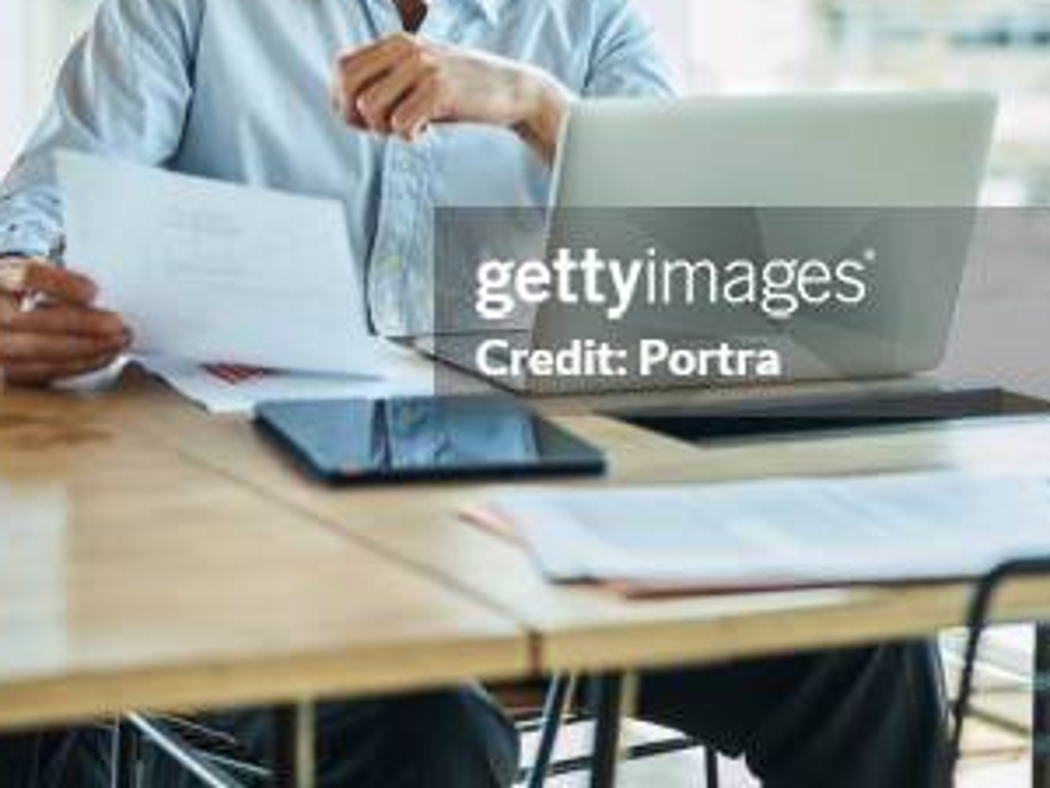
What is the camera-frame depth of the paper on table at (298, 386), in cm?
224.6
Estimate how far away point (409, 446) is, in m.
1.97
